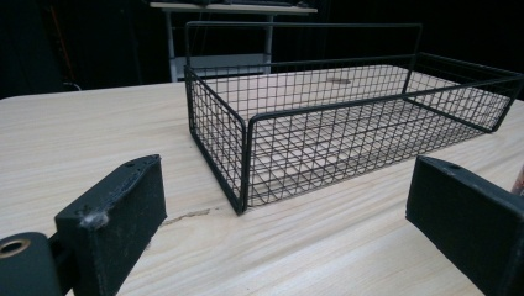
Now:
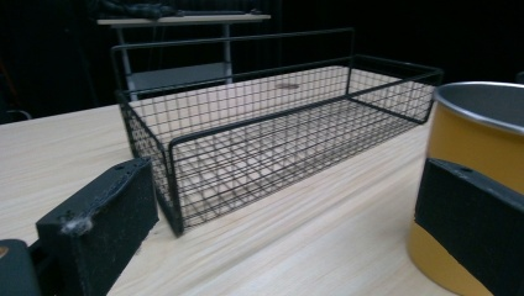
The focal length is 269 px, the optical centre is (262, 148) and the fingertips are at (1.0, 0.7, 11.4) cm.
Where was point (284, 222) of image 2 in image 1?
[346, 215]
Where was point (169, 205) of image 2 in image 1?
[235, 182]
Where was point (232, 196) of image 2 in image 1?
[293, 182]
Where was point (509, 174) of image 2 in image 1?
out of view
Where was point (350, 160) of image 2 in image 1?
[410, 162]
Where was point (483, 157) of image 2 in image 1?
out of view
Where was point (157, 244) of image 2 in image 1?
[219, 220]
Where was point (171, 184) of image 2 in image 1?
[244, 160]
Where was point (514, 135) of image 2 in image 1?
out of view
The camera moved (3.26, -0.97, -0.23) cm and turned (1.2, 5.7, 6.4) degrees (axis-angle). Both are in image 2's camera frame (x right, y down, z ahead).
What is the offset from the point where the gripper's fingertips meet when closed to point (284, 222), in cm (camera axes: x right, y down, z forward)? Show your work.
Same point in image 1: (346, 215)
Lens distortion: small
With the camera's turn undone = (346, 215) rotated by (-1.2, -5.7, -6.4) degrees = (325, 211)
Disparity in x = 325 - 284 = 41 px
Pixels from centre = 325 - 262 = 63 px
Depth = (focal length * move right - pixels from centre * move ahead) / disparity = (269 * 3.26 - 63 * (-0.23)) / 41 = (876.94 - (-14.49)) / 41 = 891.43 / 41 = 21.7 cm
Right of the camera = (x - centre x) * depth / focal length = (284 - 262) * 21.7 / 269 = 1.8 cm
Down from the camera = (y - centre y) * depth / focal length = (222 - 148) * 21.7 / 269 = 6.0 cm
From the fingertips = (right, down, depth) - fingertips = (1.8, 6.0, 21.7) - (1.0, 0.7, 11.4) = (0.8, 5.3, 10.3) cm
Between the fingers? no
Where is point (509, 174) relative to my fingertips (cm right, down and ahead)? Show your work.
Same point in image 1: out of view, so can't triangulate
Depth by eye ~ 11.6 cm
Right of the camera ~ 10.8 cm
Down from the camera ~ 1.1 cm
From the fingertips = (right, down, depth) - fingertips = (10.8, 1.1, 11.6) - (1.0, 0.7, 11.4) = (9.8, 0.4, 0.2) cm
Between the fingers? no
